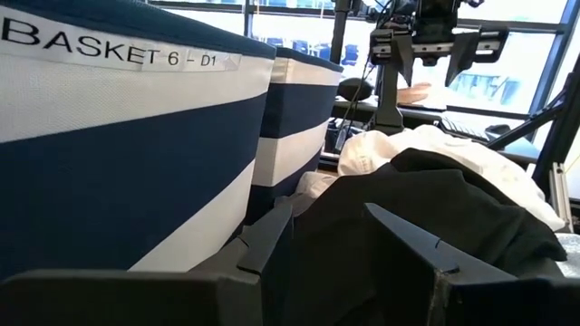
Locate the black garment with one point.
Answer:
[426, 199]

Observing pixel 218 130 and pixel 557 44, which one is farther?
pixel 557 44

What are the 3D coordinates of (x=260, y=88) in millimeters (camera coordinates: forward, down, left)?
(227, -61, 25)

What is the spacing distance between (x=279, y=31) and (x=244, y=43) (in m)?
2.94

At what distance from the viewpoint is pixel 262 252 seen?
6.9 centimetres

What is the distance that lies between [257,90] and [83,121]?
148 millimetres

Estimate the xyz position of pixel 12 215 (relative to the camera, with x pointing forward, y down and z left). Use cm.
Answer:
(7.6, 1.3, 7.3)

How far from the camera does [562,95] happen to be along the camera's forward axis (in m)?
0.58

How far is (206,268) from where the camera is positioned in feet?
0.20

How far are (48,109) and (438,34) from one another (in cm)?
47.0

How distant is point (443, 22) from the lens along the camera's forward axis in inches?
16.25

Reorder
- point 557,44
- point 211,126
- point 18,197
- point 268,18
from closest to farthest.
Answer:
point 18,197
point 211,126
point 557,44
point 268,18

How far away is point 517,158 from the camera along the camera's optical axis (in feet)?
2.66

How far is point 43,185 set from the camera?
0.269ft

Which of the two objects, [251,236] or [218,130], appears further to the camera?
[218,130]

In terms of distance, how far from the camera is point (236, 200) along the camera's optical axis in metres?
0.26

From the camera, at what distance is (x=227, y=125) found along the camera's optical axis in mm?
185

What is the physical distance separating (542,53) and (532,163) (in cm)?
208.9
